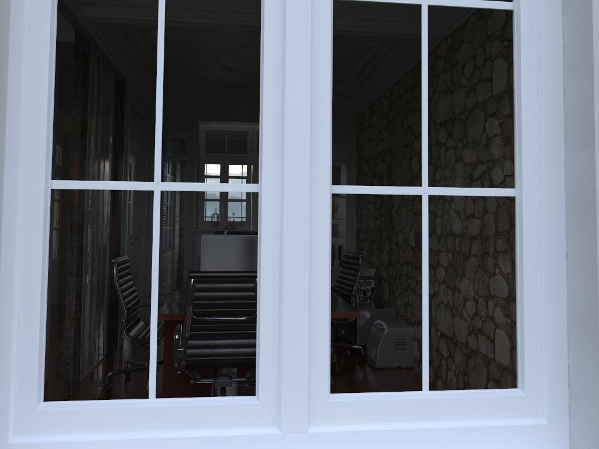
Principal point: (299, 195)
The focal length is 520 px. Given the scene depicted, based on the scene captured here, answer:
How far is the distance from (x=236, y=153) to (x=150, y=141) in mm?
1184

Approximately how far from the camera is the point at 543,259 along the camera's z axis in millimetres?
1450

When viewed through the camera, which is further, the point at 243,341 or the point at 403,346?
the point at 403,346

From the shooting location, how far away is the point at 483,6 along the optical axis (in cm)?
150

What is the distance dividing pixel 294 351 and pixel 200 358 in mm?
1907

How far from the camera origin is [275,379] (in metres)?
1.36

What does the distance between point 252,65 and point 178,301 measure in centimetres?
285

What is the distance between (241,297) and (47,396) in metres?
1.95

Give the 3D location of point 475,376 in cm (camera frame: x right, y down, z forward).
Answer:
(118, 121, 347)

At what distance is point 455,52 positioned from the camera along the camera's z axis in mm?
3884

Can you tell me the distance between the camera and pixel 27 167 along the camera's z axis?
1.31 m

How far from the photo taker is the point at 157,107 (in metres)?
1.38

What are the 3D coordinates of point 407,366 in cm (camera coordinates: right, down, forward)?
(98, 155, 469)

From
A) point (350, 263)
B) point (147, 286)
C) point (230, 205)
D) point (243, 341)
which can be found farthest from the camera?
point (230, 205)

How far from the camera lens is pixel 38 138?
4.34 feet

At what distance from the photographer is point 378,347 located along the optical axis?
466cm

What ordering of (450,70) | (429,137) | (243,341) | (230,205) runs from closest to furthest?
(243,341)
(450,70)
(429,137)
(230,205)

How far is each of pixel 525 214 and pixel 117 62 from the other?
14.2 ft

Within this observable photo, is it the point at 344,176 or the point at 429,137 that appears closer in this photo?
the point at 429,137

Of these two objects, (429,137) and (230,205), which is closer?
(429,137)

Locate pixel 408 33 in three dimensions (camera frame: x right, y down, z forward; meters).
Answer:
(0.84, -1.25, 4.00)

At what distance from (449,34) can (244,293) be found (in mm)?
2545

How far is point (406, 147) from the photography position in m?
5.02
